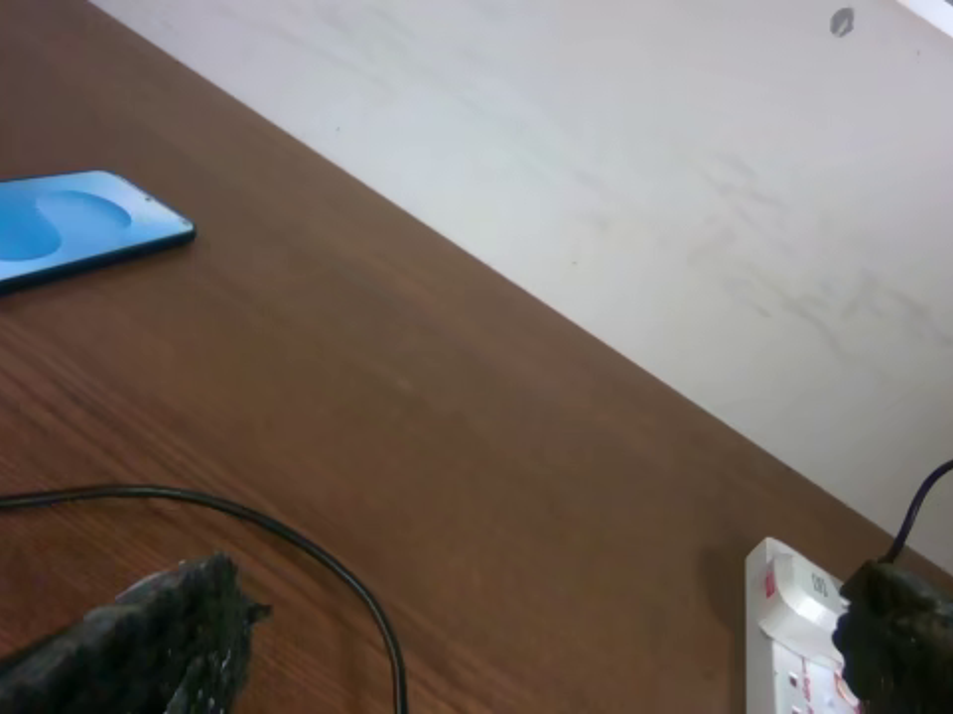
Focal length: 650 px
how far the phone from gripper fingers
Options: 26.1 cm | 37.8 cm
37.8 cm

